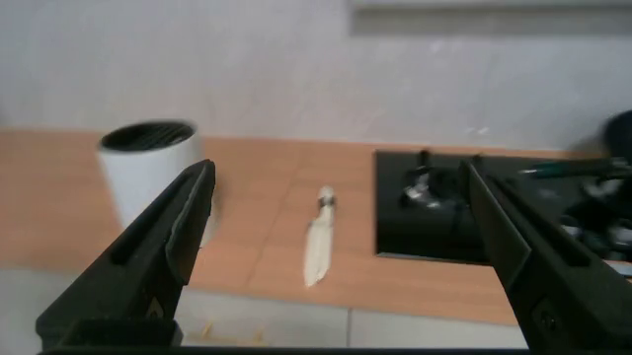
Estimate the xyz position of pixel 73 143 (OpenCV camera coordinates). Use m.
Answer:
(-0.733, -0.098, 0.966)

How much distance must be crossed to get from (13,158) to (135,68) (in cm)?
42.0

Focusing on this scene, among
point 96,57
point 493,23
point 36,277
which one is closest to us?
point 36,277

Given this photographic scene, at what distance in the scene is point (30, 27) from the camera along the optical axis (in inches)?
38.54

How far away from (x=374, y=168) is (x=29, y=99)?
4.041 feet

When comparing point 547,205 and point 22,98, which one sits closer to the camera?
point 547,205

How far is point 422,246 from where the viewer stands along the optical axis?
553 millimetres

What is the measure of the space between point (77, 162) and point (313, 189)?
66.0 centimetres

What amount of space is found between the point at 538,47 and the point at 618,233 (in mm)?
482

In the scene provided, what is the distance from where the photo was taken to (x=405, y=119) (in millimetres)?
938

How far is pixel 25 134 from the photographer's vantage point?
3.422 feet

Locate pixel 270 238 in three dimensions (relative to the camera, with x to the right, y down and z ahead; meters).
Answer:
(-0.079, 0.113, 0.577)

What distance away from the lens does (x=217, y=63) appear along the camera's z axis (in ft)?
3.082

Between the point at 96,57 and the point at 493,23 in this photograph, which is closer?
the point at 493,23

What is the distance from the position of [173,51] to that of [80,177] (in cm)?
43.7

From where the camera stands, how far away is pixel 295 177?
75.9 centimetres

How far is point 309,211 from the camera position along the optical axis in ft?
2.112

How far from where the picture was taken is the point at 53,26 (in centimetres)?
96.2

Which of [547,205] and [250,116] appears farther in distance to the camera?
[250,116]

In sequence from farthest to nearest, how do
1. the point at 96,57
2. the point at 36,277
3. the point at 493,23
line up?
1. the point at 96,57
2. the point at 493,23
3. the point at 36,277

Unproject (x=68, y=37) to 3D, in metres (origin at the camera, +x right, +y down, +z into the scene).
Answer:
(-0.755, -0.425, 0.975)

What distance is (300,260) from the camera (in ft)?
1.732

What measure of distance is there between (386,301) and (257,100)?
718mm
